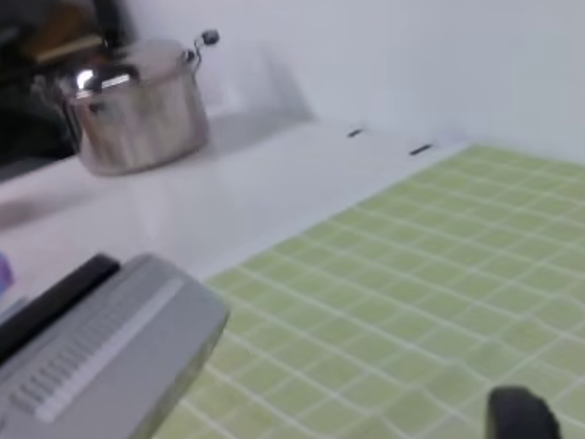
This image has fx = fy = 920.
<question>Could you tell me the width of the pot located at <131, 104>?</question>
<answer>19 cm</answer>
